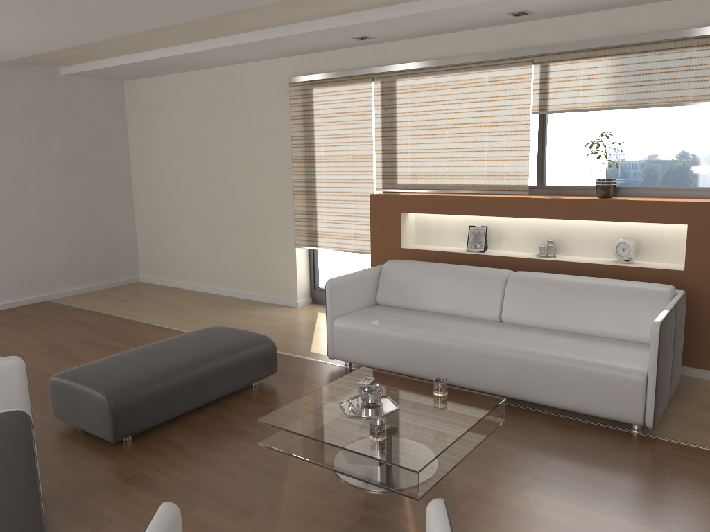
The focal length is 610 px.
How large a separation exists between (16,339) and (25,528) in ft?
11.9

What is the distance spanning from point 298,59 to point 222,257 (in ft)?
7.79

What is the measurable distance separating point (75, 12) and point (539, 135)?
11.4ft

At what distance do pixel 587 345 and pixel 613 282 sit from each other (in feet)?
1.69

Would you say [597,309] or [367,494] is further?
[597,309]

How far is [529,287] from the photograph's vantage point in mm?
4237

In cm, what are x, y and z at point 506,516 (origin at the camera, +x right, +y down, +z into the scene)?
(65, 108, 265)

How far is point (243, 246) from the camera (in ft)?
22.2

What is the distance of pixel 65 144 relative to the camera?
23.1 ft

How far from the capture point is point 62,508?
278cm

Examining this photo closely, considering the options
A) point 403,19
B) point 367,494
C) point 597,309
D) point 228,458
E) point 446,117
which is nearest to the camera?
point 367,494

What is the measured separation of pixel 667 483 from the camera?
289 cm

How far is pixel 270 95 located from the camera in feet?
20.4

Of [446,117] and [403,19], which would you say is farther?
[446,117]

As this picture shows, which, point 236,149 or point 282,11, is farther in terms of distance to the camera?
point 236,149

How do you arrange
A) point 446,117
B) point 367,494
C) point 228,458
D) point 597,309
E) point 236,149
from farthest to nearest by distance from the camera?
point 236,149, point 446,117, point 597,309, point 228,458, point 367,494

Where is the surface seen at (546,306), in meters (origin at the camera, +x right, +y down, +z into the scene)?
(1.29, 0.27, 4.14)

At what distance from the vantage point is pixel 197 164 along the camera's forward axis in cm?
700

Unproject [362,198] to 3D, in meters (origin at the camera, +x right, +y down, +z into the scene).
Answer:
(0.07, -0.63, 5.72)

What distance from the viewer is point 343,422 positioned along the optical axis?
2916mm

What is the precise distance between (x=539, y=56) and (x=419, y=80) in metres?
1.03

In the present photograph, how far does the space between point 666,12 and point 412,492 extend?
140 inches

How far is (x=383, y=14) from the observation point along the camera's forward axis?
441 cm
